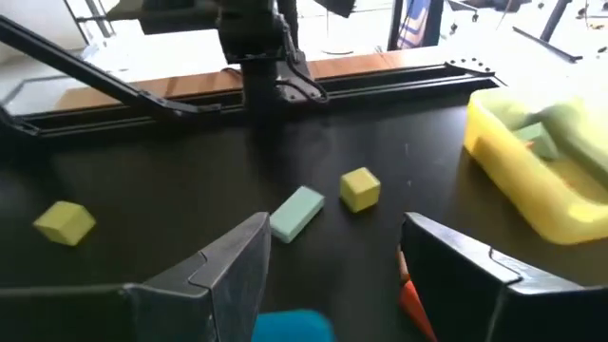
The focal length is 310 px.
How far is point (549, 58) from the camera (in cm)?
234.9
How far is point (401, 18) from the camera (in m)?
2.35
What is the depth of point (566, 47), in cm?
246.3
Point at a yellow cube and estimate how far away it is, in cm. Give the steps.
Pixel: (360, 188)
Endpoints: (341, 198), (378, 180)
Span in pixels = sqrt((378 - 341)**2 + (198 - 180)**2) = 41 px
Physical span ~ 4.3 cm
Distance = focal length * physical span / span in pixels = 310 * 4.3 / 41 = 32.5 cm
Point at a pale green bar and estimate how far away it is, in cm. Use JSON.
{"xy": [296, 211], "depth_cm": 31.6}
